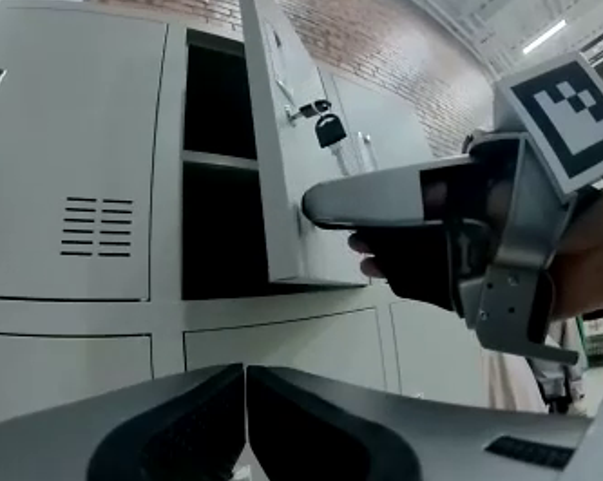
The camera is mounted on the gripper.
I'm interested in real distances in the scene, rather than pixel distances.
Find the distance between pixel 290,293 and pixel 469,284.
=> approx. 7.5 in
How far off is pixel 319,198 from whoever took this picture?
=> approx. 6.4 in
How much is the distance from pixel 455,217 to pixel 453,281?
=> approx. 1.6 in
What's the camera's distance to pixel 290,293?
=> approx. 12.0 in
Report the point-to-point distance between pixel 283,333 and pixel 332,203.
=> approx. 7.0 in
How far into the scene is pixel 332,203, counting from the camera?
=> approx. 6.3 in
